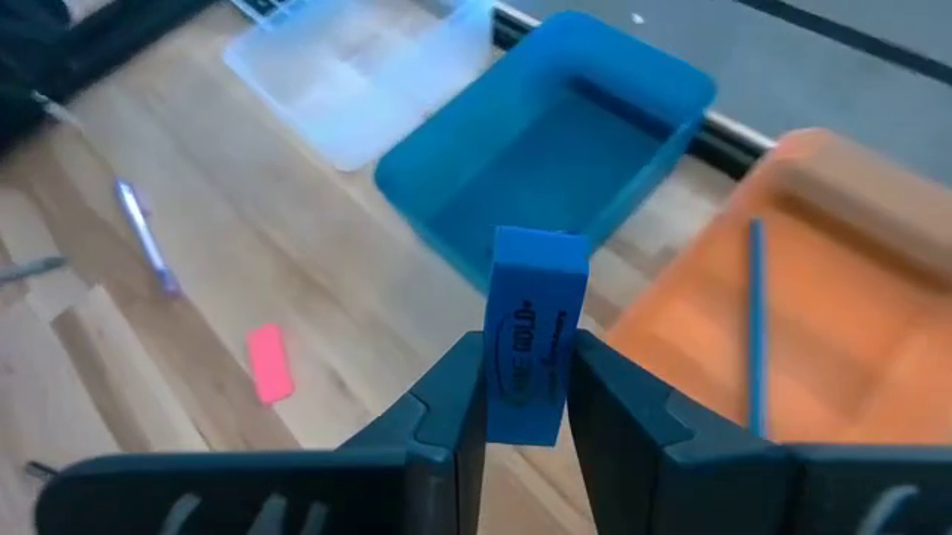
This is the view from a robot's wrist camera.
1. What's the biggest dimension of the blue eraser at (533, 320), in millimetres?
47mm
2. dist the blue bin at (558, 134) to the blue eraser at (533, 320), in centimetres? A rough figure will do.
29cm
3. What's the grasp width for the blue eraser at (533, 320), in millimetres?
17mm
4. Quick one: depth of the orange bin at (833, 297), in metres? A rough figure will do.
0.28m
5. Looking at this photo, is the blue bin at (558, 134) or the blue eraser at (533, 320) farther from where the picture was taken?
The blue bin
